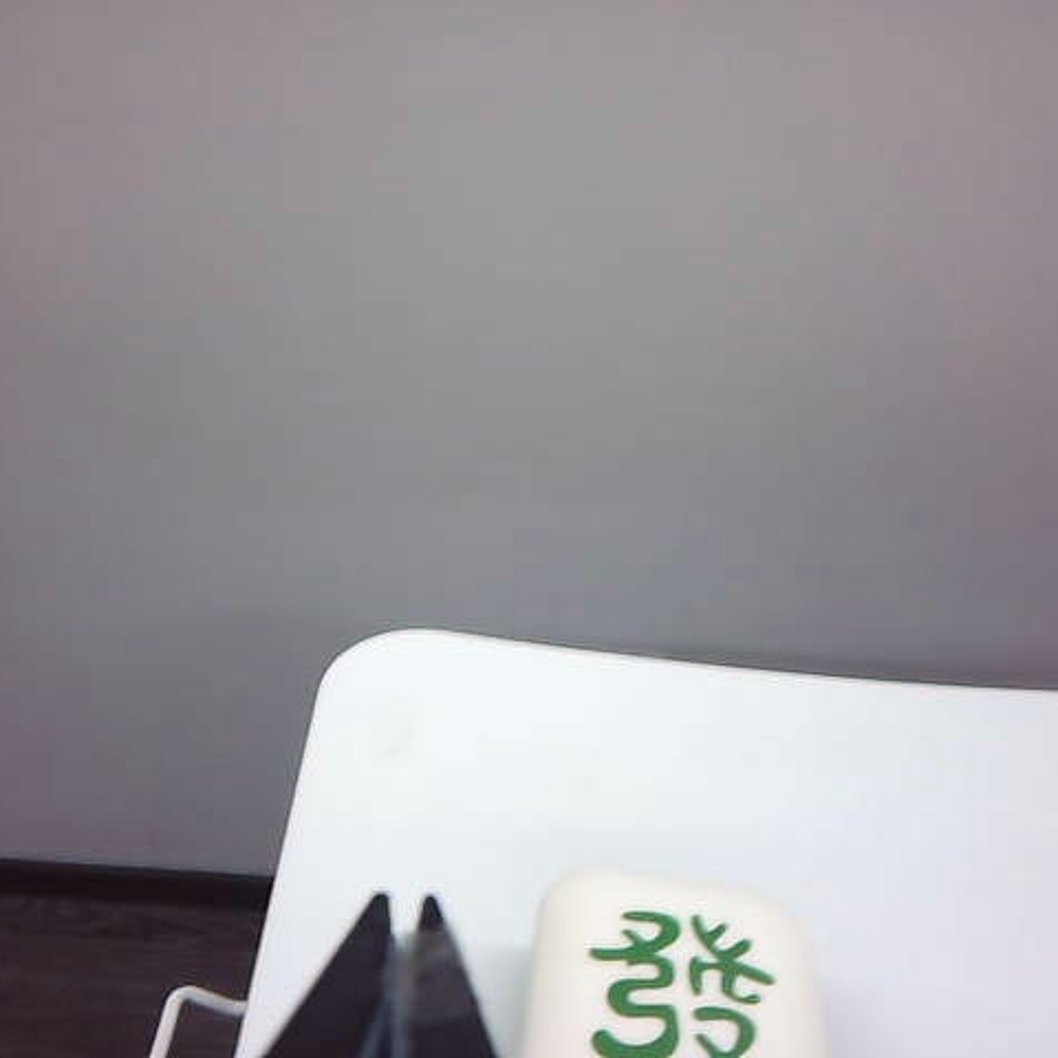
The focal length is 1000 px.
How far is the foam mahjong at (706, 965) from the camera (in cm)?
29.3
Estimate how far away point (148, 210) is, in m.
0.699
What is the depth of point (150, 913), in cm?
110.6
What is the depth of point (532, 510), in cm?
83.2
